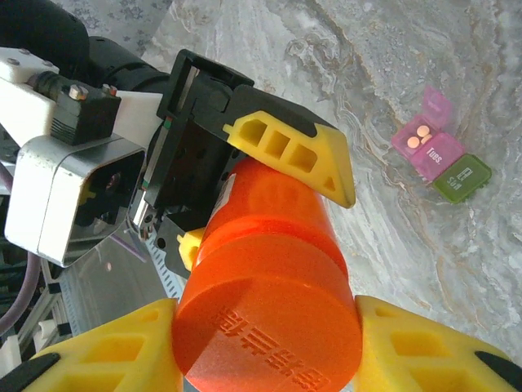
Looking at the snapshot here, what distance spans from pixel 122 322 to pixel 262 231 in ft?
0.142

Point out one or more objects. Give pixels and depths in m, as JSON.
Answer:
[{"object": "round orange cap", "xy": [264, 326], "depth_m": 0.078}, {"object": "containers", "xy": [440, 160], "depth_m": 0.287}]

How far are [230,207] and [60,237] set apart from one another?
0.057 m

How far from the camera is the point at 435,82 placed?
1.031 feet

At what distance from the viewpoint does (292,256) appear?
0.266 feet

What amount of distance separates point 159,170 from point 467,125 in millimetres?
284

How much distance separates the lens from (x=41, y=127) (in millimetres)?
103

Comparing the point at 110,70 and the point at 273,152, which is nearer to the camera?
the point at 273,152

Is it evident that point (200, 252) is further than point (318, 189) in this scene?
No

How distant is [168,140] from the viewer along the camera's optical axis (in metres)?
0.151

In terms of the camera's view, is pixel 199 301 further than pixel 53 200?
No

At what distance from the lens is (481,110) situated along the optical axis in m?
0.289

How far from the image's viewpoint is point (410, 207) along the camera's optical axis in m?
0.322

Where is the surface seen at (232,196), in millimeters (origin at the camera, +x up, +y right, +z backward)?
(0, -11, -120)

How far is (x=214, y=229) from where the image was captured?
10.2 cm

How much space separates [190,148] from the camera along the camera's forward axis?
15.7cm

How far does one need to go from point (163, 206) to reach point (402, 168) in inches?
10.09

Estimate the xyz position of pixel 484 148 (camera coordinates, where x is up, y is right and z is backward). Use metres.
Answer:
(0.044, 0.202, -0.286)
